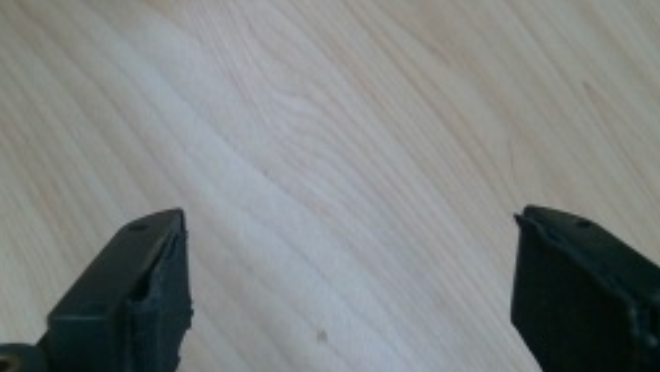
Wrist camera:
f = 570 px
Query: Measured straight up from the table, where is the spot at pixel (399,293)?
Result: ~0.0 centimeters.
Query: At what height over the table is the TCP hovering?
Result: ~8.9 centimeters.
